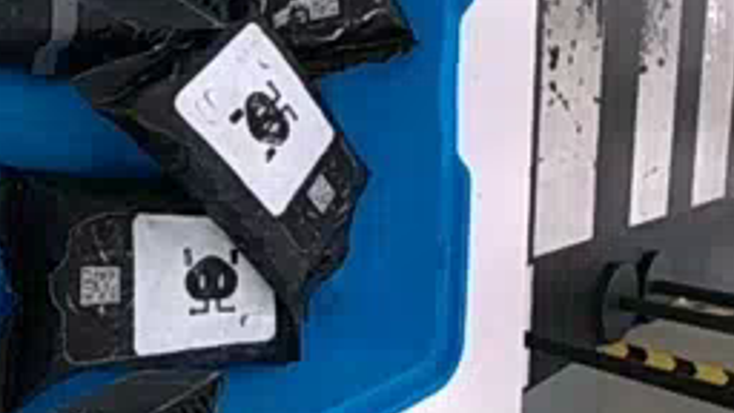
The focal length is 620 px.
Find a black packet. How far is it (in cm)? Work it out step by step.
Location: (141, 293)
Opposite edges: (14, 295), (286, 306)
Apparent size = √((286 − 14)² + (306 − 295)²) = 272 px
Physical size ≈ 10.9 cm
Depth = focal length × physical size ÷ apparent size = 620 × 10.9 ÷ 272 = 24.8 cm
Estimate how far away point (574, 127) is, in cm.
209.4
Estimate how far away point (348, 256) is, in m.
0.351
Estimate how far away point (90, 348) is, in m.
0.224
